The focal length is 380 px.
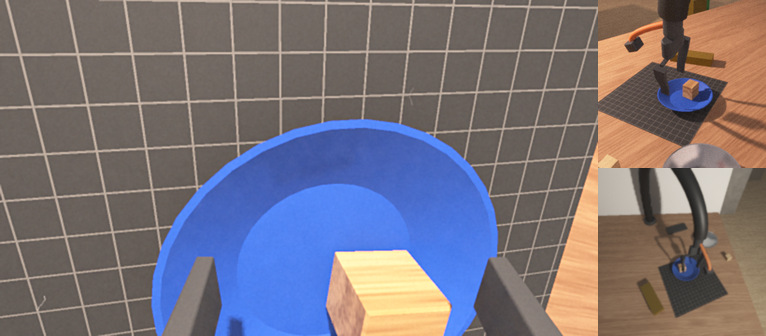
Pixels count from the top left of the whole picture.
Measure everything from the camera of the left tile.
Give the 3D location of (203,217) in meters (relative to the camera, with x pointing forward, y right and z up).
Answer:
(0.138, -0.034, -0.018)

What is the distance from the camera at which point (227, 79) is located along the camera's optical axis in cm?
14.1

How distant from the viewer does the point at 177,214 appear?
156mm

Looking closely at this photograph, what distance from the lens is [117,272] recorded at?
15.9cm

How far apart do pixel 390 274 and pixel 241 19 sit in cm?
11.7

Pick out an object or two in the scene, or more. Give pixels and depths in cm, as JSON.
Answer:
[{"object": "plate", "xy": [322, 213], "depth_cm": 16.5}, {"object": "block", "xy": [384, 296], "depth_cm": 14.6}]

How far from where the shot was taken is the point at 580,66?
6.72 inches

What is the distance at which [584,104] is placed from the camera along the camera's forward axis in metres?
0.179

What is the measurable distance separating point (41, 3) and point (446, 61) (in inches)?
5.77

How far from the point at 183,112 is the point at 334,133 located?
0.185ft

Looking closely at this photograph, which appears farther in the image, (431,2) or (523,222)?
(523,222)

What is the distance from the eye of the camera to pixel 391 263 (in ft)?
0.551

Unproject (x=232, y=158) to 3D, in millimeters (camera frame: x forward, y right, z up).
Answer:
(152, -27, 4)

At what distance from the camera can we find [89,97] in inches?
5.23

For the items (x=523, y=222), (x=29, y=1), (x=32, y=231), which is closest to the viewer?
(x=29, y=1)

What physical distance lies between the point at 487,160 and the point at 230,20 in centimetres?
13.1

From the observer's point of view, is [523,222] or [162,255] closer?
[162,255]

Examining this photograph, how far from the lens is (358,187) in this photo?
164 mm
